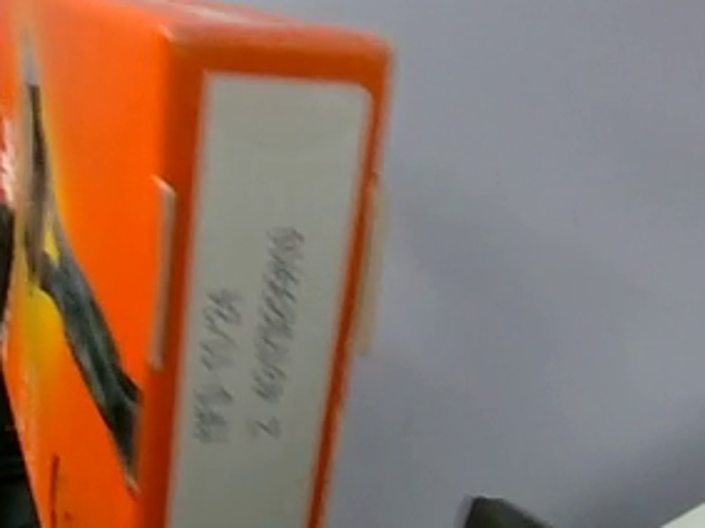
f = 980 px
From the viewpoint of this photo, the point at x=487, y=175 is 0.647 m away.
As the crow flies, the point at x=252, y=499 to the point at x=673, y=417 is 0.650 m.
Of the two, the point at x=594, y=447 and the point at x=252, y=499, the farther is the point at x=594, y=447.
The point at x=404, y=452 sits 0.730 m from the camera.
In camera coordinates, the point at x=673, y=417 has a depth of 0.708 m.
